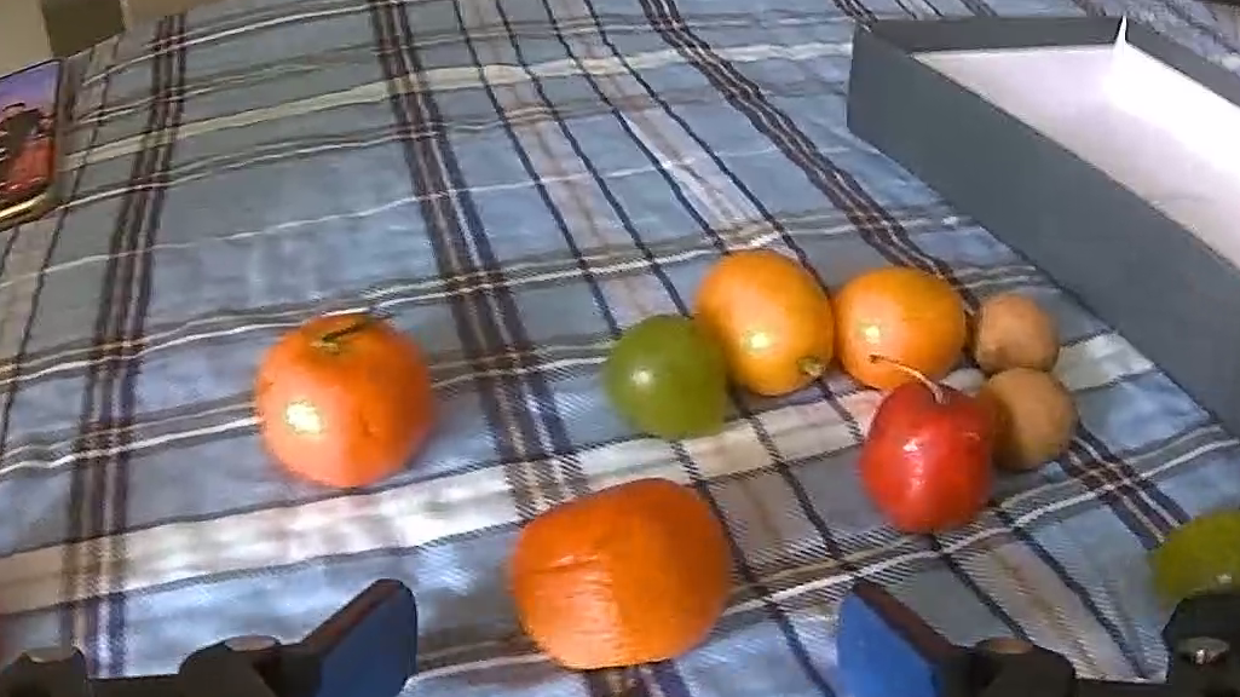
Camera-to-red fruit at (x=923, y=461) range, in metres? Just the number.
0.179
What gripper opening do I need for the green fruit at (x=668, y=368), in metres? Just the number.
0.027
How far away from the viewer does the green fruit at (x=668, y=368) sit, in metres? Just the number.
0.201
